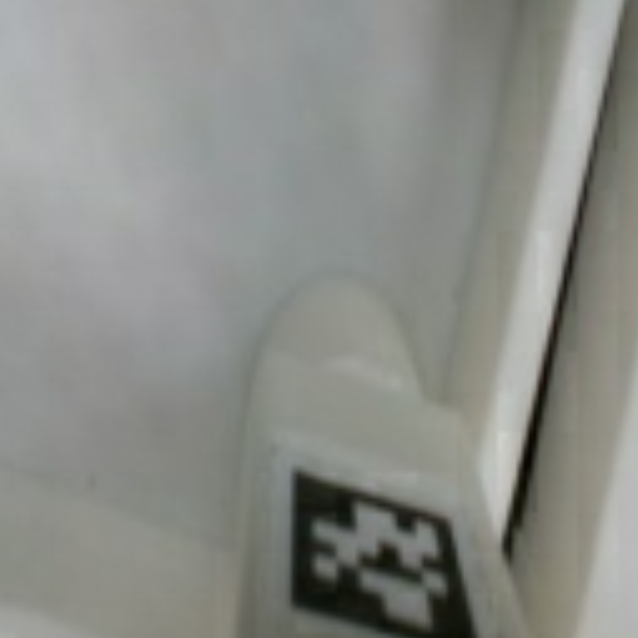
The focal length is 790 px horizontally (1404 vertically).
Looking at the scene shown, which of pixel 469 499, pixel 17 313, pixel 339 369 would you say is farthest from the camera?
pixel 17 313

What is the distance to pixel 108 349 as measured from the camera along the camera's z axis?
0.479ft

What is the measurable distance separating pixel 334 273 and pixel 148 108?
3.6 centimetres

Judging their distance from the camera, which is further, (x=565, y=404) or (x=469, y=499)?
(x=565, y=404)

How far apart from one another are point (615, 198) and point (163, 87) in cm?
7.6

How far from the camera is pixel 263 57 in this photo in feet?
0.455

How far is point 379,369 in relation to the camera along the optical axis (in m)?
0.130

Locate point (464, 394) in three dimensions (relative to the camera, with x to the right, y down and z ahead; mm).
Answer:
(26, 7, 138)

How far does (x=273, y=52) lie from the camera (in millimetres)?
139

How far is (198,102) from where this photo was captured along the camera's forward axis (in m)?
0.140

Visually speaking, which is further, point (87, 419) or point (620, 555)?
point (87, 419)

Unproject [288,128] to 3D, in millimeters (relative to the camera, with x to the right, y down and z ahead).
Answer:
(-5, -19, 141)

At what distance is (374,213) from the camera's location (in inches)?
5.68

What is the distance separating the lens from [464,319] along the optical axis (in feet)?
0.474

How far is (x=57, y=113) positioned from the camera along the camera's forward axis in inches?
5.46

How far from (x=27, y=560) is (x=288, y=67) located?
64 mm

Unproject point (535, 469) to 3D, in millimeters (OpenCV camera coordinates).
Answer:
(40, 15, 142)

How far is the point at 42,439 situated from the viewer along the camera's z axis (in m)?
0.148

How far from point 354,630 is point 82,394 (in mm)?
83

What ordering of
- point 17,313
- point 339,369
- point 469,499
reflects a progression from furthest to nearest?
point 17,313 → point 339,369 → point 469,499

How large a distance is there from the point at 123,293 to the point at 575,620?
85mm

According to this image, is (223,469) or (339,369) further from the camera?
(223,469)
